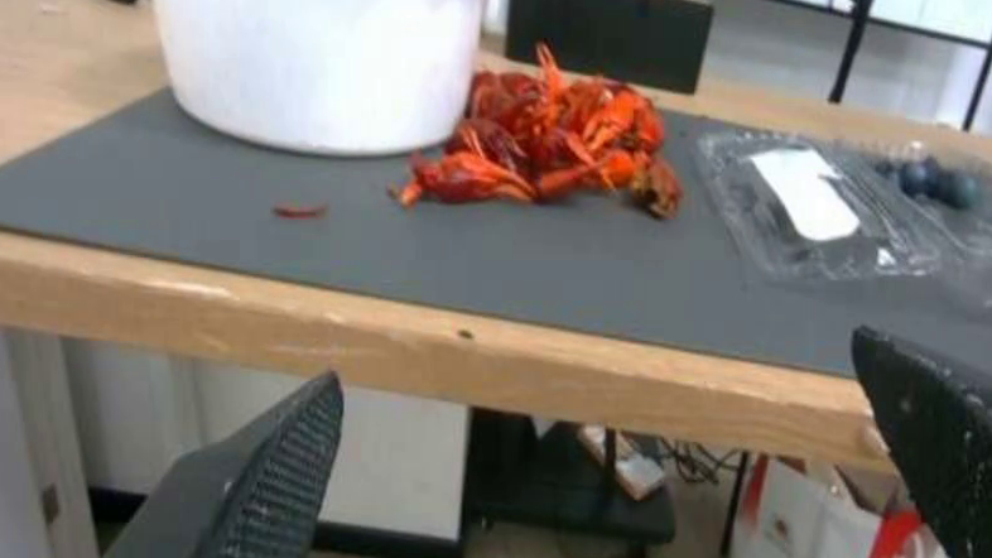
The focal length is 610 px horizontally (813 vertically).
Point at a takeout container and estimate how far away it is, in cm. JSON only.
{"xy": [322, 28], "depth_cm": 31.5}
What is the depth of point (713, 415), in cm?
24.5
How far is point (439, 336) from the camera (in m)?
0.235
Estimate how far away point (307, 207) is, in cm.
29.2
